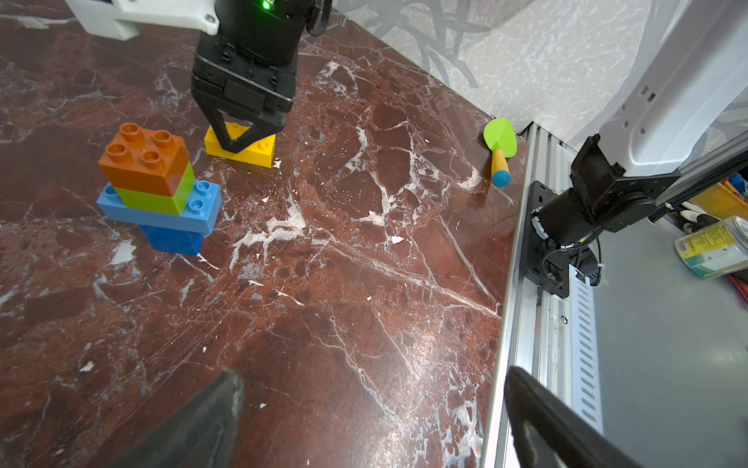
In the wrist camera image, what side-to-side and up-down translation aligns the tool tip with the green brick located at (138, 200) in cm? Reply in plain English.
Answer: Go 15.0 cm left and 2.9 cm up.
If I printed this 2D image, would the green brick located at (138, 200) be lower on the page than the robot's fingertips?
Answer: No.
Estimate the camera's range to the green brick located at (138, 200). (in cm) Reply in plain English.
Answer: Somewhere near 16.7 cm.
